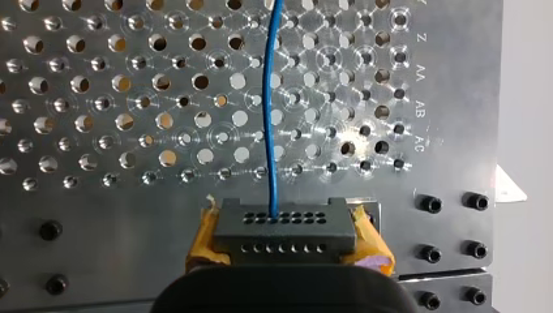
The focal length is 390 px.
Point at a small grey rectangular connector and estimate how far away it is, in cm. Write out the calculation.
Position in the image: (309, 236)
Edges: (215, 230), (354, 230)
Size in pixels = 354 - 215 = 139 px
Actual size ≈ 4.0 cm
Depth = focal length · actual size / size in pixels = 390 · 4.0 / 139 = 11.2 cm
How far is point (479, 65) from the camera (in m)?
0.226
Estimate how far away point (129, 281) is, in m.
0.217
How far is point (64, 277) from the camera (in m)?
0.212
